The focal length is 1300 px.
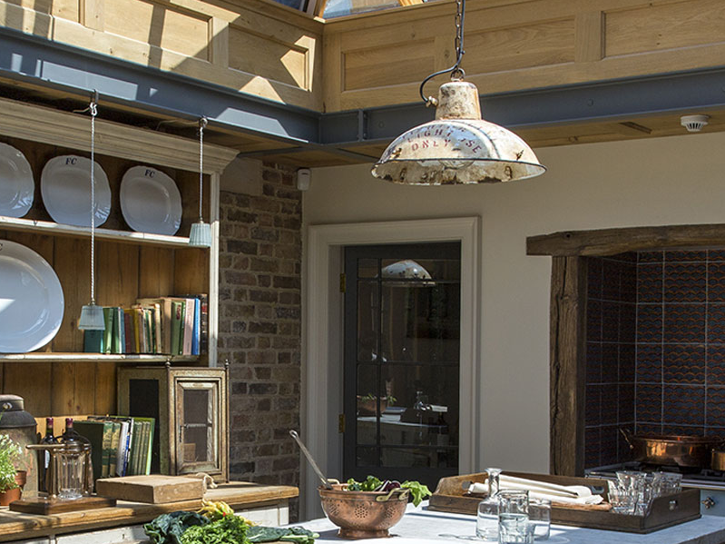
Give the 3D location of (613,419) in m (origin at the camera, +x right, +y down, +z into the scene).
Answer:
(1.29, 0.76, 6.89)

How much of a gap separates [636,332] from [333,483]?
3.95 metres

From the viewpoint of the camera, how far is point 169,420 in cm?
530

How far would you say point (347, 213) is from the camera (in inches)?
268

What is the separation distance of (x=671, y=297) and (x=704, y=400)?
571 millimetres

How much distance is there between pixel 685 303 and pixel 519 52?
7.50 ft

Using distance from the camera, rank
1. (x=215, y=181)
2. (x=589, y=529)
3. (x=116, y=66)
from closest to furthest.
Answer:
(x=589, y=529) → (x=116, y=66) → (x=215, y=181)

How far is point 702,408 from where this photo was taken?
23.2 feet

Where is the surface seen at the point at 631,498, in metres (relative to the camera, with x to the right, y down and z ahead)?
(0.79, 0.67, 3.93)

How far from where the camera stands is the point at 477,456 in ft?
21.3

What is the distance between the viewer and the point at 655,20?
5.14m

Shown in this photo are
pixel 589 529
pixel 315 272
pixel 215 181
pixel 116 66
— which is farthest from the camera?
pixel 315 272

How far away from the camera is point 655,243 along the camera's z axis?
20.0 feet

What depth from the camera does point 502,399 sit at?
6.43 m

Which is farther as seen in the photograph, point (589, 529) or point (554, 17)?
point (554, 17)

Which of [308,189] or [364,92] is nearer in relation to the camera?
[364,92]

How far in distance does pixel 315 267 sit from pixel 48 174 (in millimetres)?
1973

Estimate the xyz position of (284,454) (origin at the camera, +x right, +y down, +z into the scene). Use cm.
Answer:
(-40, 94, 669)

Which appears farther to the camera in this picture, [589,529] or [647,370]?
[647,370]

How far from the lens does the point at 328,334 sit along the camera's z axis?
6814mm

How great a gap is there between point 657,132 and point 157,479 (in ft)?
8.71

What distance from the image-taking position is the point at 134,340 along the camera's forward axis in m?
5.37

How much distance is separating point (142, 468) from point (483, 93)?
2.10m
